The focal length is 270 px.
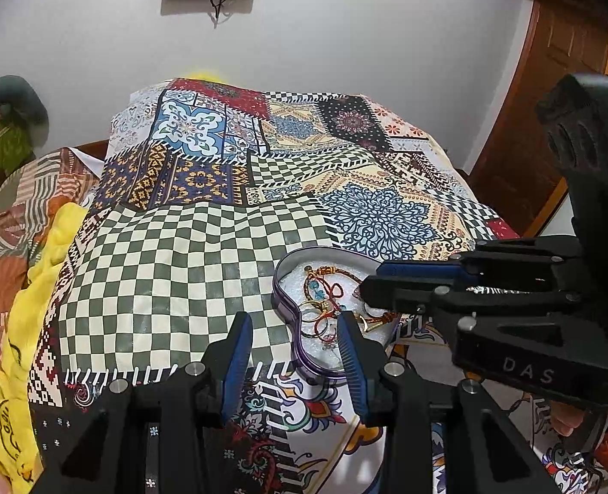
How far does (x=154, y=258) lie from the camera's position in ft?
0.642

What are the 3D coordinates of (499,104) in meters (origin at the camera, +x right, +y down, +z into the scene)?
(1.536, -1.122, 1.412)

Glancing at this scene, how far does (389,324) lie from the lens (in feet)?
0.559

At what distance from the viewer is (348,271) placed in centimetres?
20.6

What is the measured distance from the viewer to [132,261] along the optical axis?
7.43 inches

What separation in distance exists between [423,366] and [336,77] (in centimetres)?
143.7

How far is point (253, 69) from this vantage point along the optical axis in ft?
3.481

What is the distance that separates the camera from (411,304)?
116 mm

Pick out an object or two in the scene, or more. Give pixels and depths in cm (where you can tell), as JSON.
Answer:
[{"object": "patchwork bedspread", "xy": [192, 251], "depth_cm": 21.8}, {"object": "heart-shaped tin", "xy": [321, 258], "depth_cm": 20.9}, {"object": "wooden door", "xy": [552, 83]}]

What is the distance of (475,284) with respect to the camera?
11.9cm

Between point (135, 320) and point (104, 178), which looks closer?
point (135, 320)

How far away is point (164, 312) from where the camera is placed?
0.574ft

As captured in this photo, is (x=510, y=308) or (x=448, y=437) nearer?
(x=448, y=437)

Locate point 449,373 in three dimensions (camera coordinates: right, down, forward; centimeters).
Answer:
(10.1, 8.6, 14.7)

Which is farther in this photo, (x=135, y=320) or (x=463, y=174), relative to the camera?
(x=463, y=174)

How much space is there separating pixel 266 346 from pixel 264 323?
0.019 meters

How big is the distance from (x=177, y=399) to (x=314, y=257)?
6.22 inches

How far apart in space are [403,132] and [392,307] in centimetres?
62.7
